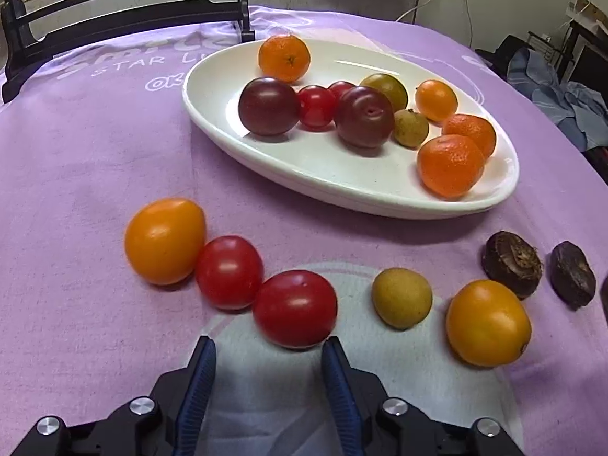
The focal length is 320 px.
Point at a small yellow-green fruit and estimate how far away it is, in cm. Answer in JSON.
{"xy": [402, 298], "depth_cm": 12.3}
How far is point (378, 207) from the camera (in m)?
0.139
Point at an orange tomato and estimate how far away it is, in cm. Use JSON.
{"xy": [165, 240], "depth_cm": 12.3}
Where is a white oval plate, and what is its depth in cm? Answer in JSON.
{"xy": [325, 184], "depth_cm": 13.2}
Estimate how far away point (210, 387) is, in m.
0.111
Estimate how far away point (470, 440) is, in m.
0.062
